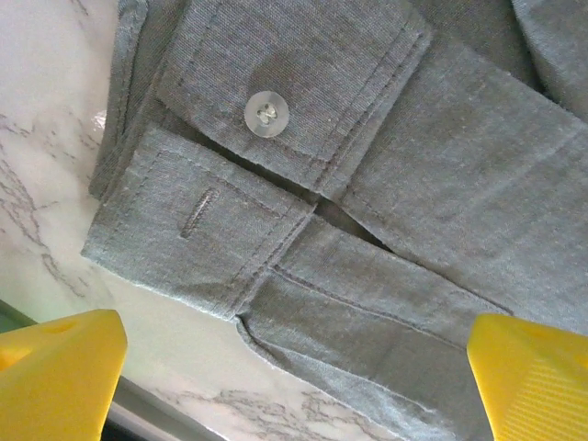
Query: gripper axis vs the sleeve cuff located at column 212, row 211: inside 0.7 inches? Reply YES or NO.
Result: NO
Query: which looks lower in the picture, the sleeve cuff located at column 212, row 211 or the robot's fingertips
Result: the robot's fingertips
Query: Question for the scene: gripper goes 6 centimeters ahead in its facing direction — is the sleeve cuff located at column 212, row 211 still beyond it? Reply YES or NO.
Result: NO
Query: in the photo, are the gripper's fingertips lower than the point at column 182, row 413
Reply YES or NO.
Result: NO
